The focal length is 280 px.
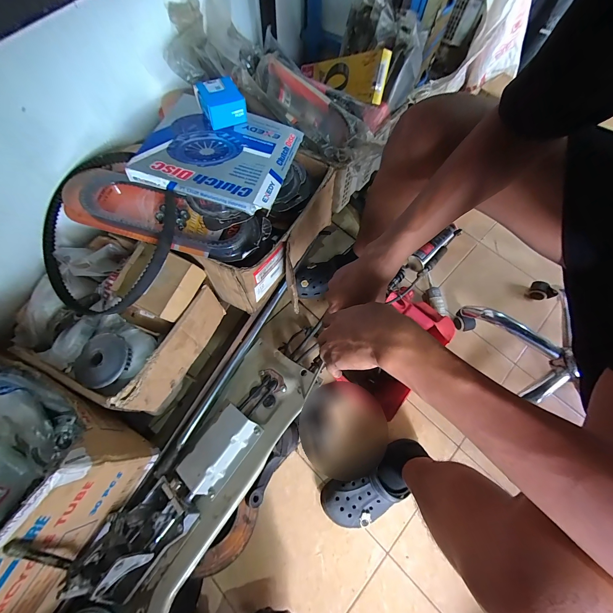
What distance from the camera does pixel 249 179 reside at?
1.787 ft

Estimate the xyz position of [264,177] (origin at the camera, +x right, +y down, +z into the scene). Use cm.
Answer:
(-8.3, -25.5, 54.7)

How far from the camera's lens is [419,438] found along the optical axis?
72.9cm

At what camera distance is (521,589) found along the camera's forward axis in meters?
0.21

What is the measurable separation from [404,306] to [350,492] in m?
0.50

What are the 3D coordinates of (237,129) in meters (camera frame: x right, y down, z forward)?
(-0.149, -0.384, 0.600)

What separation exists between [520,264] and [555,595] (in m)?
1.01

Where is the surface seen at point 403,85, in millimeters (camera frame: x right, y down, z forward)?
(253, -577, 723)

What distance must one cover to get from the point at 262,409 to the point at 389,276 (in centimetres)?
43.6

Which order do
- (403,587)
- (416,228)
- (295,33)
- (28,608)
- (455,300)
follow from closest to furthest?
(416,228) < (28,608) < (403,587) < (455,300) < (295,33)

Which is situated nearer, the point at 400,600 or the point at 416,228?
the point at 416,228

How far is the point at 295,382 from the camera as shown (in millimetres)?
638

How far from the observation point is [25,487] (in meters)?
0.52

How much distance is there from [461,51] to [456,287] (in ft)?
4.16

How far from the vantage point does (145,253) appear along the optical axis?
584mm

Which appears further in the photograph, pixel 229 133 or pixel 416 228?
pixel 229 133

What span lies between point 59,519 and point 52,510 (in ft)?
0.12

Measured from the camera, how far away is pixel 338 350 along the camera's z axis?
32.5 centimetres

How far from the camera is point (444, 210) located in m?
0.33

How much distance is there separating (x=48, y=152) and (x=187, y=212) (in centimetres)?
26.7

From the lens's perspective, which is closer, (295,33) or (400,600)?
(400,600)

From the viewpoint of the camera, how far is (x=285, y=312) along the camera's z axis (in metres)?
0.86

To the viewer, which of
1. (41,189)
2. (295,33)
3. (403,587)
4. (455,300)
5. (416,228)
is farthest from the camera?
(295,33)
